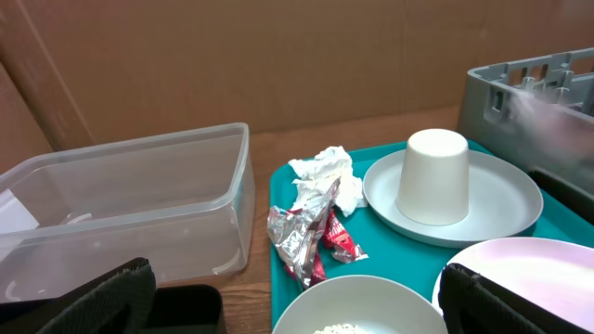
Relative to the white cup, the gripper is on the left.
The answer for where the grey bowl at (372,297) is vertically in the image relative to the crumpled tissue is down.
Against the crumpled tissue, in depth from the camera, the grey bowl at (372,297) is closer.
